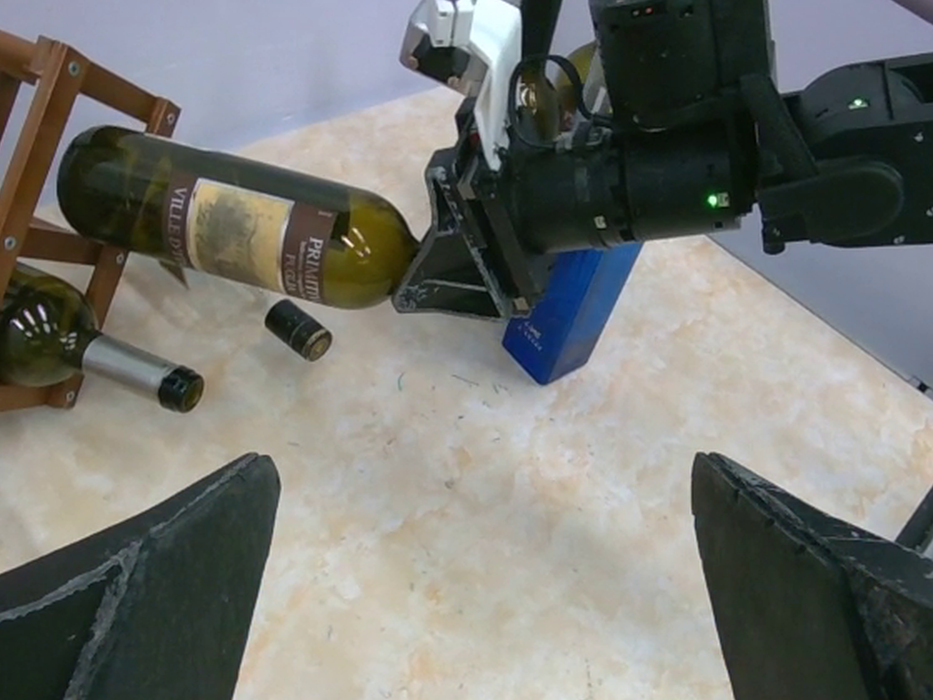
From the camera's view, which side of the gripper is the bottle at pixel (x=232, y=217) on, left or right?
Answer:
Left.
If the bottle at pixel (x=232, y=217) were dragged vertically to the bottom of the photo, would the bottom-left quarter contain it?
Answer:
Yes.
